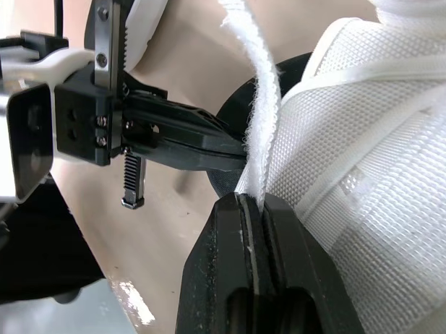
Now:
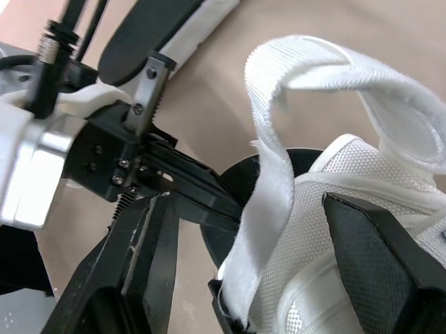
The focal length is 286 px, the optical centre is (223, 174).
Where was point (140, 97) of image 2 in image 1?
[100, 46]
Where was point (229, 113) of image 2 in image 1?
[219, 49]
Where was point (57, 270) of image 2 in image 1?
[101, 252]
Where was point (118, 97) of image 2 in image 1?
[89, 59]
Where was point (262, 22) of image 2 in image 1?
out of view
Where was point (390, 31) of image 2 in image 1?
out of view
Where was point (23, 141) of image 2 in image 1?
out of view
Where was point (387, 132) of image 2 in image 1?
out of view
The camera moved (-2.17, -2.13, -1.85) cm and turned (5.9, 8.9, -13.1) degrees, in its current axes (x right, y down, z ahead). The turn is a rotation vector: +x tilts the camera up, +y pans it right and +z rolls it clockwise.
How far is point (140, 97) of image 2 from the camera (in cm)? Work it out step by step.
Match in image 1: (100, 46)
Lens distortion: small
Without the rotation = (100, 46) rotated by (-5.9, -8.9, 13.1) degrees = (82, 42)
Shift in x = 82 - 140 = -58 px
Pixels from centre = 82 - 223 = -141 px
Depth = (focal length * move right - pixels from centre * move ahead) / shift = (286 * (-2.17) - (-141) * (-1.85)) / (-58) = (-620.62 - 260.85) / (-58) = -881.47 / (-58) = 15.2 cm
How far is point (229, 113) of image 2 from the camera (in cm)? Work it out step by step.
Match in image 1: (219, 49)
Lens distortion: small
Without the rotation = (219, 49) rotated by (-5.9, -8.9, 13.1) degrees = (200, 79)
Shift in y = 79 - 113 = -34 px
Pixels from centre = 79 - 174 = -95 px
Depth = (focal length * move down - pixels from centre * move ahead) / shift = (286 * (-2.13) - (-95) * (-1.85)) / (-34) = (-609.18 - 175.75) / (-34) = -784.93 / (-34) = 23.1 cm
